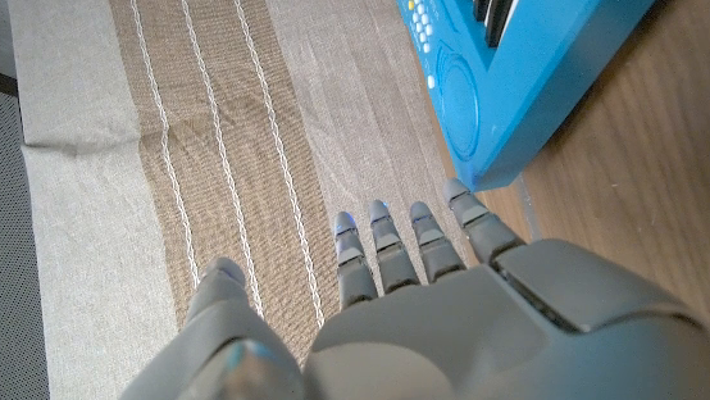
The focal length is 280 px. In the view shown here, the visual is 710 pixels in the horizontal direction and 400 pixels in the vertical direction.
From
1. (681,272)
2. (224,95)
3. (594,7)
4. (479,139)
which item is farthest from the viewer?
(224,95)

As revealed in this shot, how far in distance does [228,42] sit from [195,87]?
0.347 feet

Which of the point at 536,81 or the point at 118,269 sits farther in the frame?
the point at 118,269

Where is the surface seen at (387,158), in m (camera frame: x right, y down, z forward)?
(0.060, -0.068, 0.518)

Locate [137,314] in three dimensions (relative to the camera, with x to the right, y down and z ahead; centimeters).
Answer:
(-40.9, 20.0, 54.4)

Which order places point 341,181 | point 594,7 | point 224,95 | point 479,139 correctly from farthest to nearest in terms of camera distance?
point 224,95 → point 341,181 → point 479,139 → point 594,7

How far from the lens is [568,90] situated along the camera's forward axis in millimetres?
124

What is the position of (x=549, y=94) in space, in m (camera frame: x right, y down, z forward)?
(0.085, -0.042, 0.124)

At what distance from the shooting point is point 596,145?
147mm

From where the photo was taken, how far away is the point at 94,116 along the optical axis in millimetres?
617

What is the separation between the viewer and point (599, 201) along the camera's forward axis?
154mm

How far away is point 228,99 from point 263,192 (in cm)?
18.9

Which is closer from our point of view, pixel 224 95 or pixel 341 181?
pixel 341 181

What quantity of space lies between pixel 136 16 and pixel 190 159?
323mm

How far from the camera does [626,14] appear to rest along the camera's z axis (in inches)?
3.77

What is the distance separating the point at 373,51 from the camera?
1.797ft

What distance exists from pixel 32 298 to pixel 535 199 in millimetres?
884

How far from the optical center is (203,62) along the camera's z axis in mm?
596

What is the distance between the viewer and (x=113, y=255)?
1.858 ft

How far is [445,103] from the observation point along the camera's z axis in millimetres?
222

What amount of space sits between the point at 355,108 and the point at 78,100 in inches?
23.06

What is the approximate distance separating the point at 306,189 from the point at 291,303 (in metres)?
0.19

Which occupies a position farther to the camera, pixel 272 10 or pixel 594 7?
pixel 272 10
